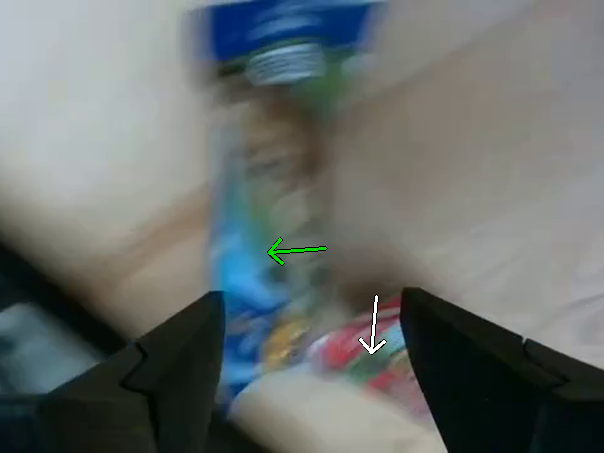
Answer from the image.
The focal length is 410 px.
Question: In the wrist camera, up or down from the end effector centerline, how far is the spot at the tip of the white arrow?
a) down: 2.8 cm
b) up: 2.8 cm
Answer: a

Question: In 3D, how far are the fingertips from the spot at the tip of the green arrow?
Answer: 1.7 cm

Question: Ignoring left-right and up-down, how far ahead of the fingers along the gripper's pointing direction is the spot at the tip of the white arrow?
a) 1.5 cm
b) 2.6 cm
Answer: a

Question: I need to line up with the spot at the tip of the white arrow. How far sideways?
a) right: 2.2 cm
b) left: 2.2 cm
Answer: a

